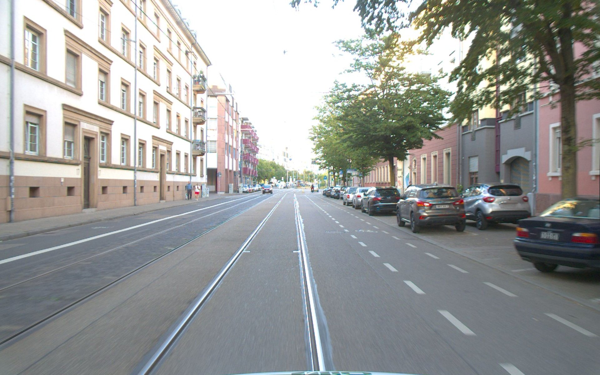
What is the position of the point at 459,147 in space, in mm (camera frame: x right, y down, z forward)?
(10077, -2272, 32948)

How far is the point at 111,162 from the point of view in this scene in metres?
28.6

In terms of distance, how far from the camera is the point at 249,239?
47.4 feet

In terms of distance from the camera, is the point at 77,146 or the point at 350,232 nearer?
the point at 350,232

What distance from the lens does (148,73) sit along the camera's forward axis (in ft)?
117

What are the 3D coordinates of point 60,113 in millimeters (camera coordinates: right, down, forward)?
(-10799, -2961, 22250)

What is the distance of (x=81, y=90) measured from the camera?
80.1 ft

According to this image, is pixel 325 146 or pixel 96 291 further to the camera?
pixel 325 146

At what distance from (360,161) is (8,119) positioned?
30.1 meters

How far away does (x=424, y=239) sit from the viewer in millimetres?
15680

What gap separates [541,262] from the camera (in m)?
9.48

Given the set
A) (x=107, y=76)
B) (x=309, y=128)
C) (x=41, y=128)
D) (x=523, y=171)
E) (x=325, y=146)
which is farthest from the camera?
(x=309, y=128)

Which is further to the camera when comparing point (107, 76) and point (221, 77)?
point (221, 77)

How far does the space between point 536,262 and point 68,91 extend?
21.0m

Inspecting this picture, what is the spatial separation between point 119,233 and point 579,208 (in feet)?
41.9

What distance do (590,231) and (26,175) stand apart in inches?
754

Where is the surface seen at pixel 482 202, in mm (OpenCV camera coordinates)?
(6179, 579, 17596)

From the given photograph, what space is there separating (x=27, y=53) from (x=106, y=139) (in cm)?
846

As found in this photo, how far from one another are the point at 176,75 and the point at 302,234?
32508 mm

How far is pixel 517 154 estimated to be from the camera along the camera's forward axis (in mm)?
24545

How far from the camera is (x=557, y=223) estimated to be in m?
8.42

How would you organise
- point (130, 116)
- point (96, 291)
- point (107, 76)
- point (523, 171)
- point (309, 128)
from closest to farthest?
point (96, 291)
point (523, 171)
point (107, 76)
point (130, 116)
point (309, 128)

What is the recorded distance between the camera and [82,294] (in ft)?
23.3
